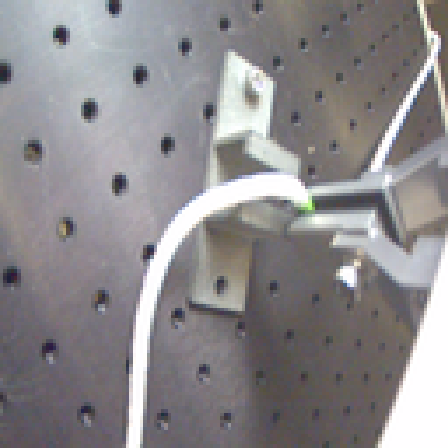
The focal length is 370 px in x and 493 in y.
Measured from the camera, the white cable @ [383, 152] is 22.9 cm away.
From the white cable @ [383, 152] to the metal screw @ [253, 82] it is 11.7 cm.
